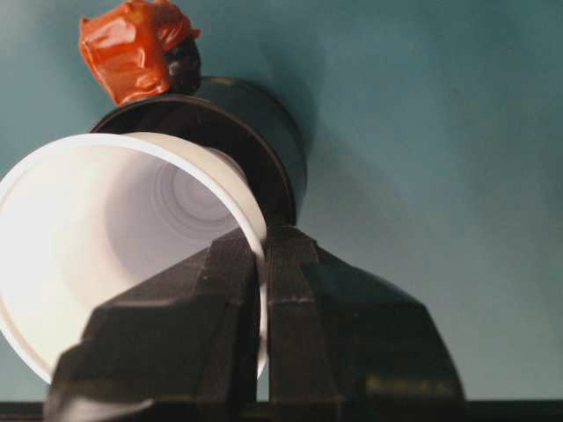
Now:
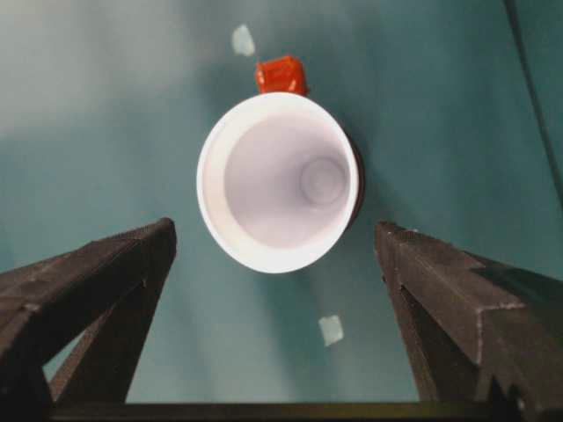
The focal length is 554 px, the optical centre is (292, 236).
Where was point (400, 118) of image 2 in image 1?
[355, 44]
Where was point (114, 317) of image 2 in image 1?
on the gripper
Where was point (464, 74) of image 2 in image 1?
out of view
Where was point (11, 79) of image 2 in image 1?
out of view
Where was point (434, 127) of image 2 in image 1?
[409, 51]
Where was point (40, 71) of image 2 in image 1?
out of view
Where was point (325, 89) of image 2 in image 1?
[233, 14]
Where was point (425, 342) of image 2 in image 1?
on the gripper
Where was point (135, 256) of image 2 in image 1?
on the gripper
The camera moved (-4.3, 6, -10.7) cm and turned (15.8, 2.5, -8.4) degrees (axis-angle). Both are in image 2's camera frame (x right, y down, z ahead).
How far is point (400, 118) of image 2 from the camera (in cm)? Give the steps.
In image 1: (355, 44)
Lens distortion: small
Without the rotation = (355, 44) rotated by (-15.8, -2.5, 8.4) degrees = (343, 213)
Parallax in y = 213 - 118 = 95 px
Pixels from centre = 213 - 236 = -23 px
Depth = (focal length * move down - pixels from centre * move ahead) / parallax = (554 * 6 - (-23) * (-10.7)) / 95 = (3324 - 246.1) / 95 = 3077.9 / 95 = 32.4 cm
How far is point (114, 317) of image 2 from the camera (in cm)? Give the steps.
In image 1: it moves with the camera, so can't triangulate
Depth ~ 10.2 cm
